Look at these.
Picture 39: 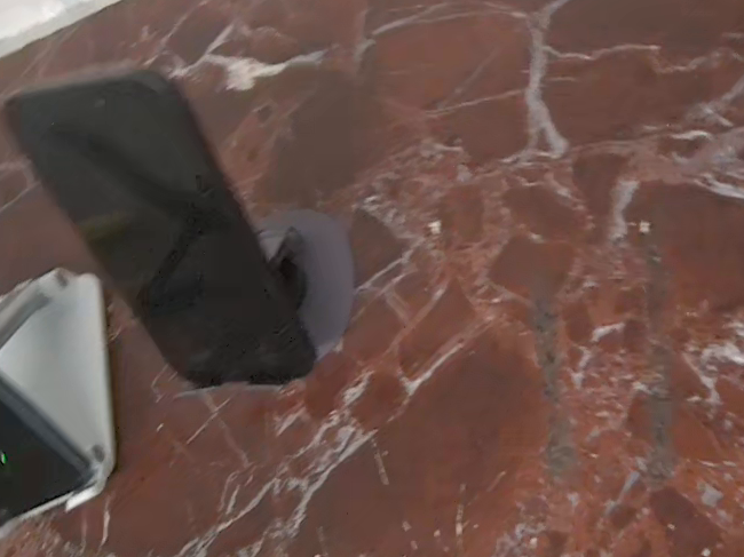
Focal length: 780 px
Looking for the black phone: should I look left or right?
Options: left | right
left

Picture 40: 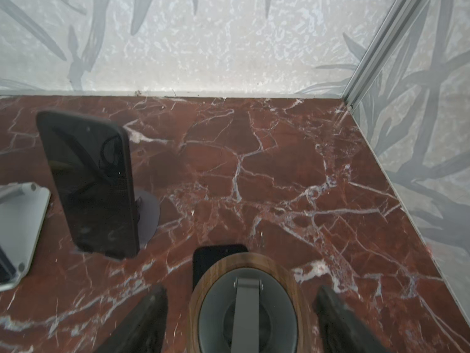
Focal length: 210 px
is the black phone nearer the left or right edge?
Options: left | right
left

